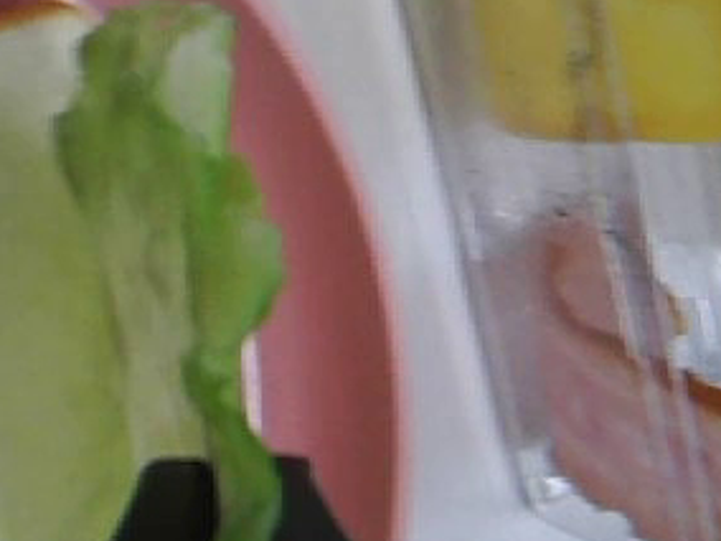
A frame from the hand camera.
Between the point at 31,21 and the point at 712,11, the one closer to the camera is the point at 31,21.
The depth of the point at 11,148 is 17.2 centimetres.
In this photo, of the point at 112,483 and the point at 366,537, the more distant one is the point at 366,537.
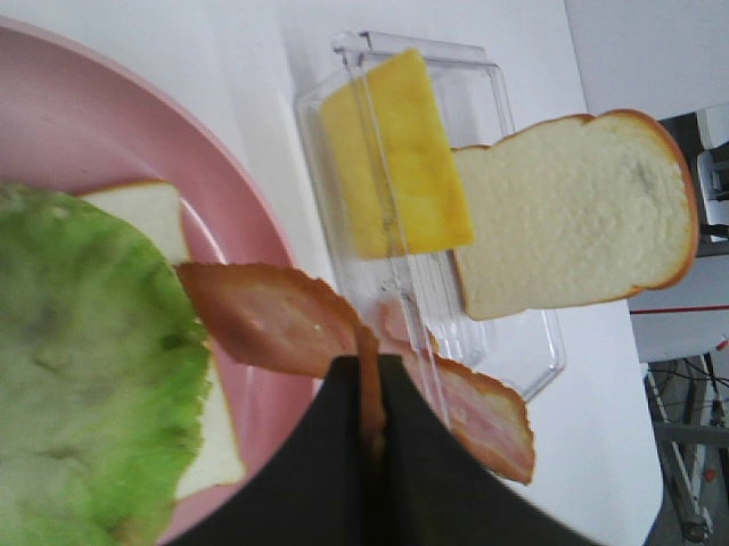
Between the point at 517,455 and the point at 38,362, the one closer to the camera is the point at 38,362.
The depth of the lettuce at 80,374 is 16.3 centimetres.
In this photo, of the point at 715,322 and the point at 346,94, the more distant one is the point at 715,322.
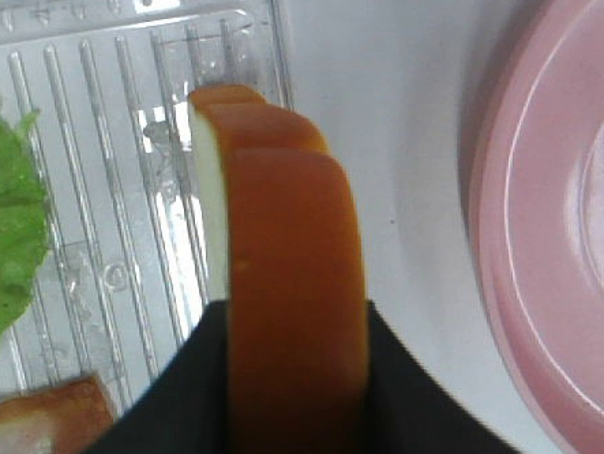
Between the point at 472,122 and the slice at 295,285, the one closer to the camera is the slice at 295,285.
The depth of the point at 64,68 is 20.7 centimetres.
